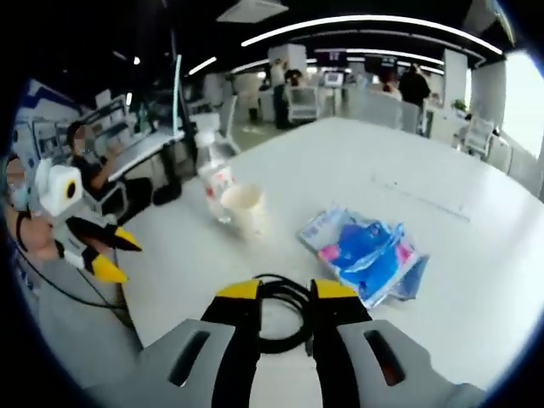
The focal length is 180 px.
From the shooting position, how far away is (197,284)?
23.6 cm

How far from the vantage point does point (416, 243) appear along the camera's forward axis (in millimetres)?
241

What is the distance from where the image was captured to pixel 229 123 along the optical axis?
132.7cm

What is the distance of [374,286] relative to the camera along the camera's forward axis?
18.2 centimetres

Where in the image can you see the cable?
(281,319)

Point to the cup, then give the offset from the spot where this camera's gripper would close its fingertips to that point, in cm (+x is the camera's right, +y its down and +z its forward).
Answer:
(246, 209), offset (-5.7, -4.2, 11.9)

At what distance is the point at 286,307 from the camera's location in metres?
0.201

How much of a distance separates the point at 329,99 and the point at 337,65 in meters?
0.745

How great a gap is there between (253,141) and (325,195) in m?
2.949

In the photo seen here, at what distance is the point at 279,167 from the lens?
1.647 ft

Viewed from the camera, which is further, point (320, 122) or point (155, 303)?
point (320, 122)

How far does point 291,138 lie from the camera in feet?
2.290

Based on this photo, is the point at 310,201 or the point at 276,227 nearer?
the point at 276,227

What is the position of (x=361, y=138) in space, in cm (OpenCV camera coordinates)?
(32.5, -24.2, 64.0)

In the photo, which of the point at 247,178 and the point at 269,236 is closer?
the point at 269,236

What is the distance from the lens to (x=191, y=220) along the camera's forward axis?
1.179 feet

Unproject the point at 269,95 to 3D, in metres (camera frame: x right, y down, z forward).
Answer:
(-0.225, -2.264, 3.457)

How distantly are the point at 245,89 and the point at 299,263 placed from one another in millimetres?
4523

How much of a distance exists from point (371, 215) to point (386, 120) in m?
0.828
